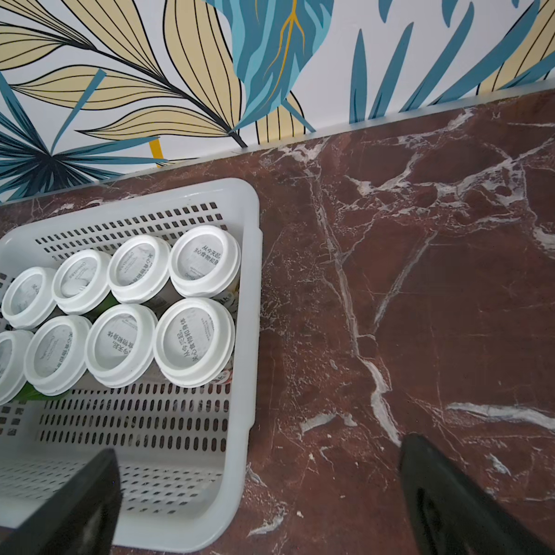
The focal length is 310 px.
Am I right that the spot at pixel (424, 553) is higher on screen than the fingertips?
No.
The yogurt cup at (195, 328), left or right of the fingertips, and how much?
5.9 centimetres to the left, roughly.
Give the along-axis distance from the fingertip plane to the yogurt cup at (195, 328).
16.1 centimetres or so.
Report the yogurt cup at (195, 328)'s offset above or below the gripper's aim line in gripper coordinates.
Go 7.5 centimetres down.
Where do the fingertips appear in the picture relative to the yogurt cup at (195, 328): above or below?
In the picture, the fingertips are below the yogurt cup at (195, 328).
